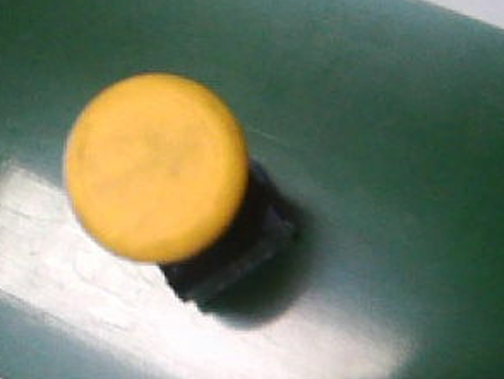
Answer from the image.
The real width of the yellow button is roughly 34 millimeters.
